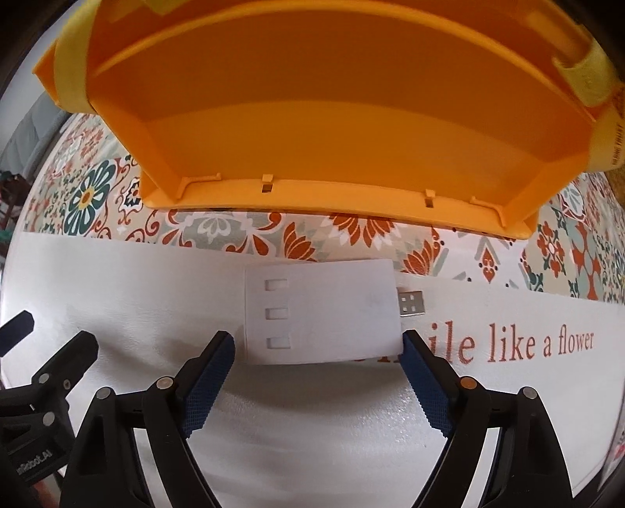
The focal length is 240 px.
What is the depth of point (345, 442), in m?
0.106
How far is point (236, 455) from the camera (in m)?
0.102
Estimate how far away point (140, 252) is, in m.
0.139
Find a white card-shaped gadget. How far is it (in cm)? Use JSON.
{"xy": [307, 313], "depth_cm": 11.1}
